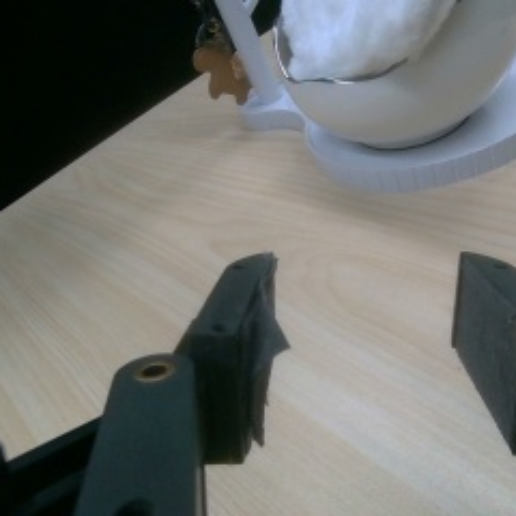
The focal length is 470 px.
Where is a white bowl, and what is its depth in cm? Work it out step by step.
Pixel: (392, 110)
Edges: (288, 91), (508, 65)
Apparent size = √((508 - 288)² + (91 - 65)²) = 222 px
True size ≈ 11.4 cm
Depth = focal length · true size / apparent size = 470 · 11.4 / 222 = 24.1 cm
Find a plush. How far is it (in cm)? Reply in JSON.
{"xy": [351, 37], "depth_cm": 20.4}
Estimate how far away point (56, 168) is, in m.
0.536
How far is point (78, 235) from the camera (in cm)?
35.7
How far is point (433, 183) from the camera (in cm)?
25.7
